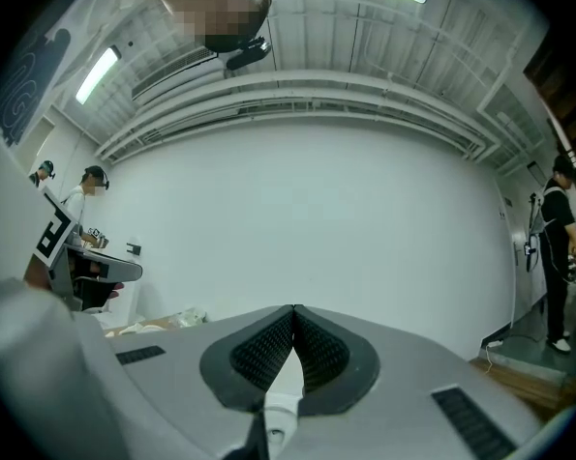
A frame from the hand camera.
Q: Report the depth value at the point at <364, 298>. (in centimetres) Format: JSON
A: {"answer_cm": 82.1}
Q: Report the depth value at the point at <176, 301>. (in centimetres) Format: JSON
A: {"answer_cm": 94.4}
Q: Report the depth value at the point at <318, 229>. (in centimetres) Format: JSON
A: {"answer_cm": 97.7}
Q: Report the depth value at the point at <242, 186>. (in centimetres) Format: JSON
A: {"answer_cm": 114.3}
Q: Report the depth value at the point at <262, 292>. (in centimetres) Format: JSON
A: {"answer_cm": 90.8}
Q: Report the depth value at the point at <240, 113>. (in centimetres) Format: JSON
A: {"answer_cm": 132.1}
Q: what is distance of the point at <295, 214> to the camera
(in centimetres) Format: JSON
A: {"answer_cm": 102.5}
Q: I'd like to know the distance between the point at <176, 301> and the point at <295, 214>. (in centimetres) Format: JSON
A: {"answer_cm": 117.6}
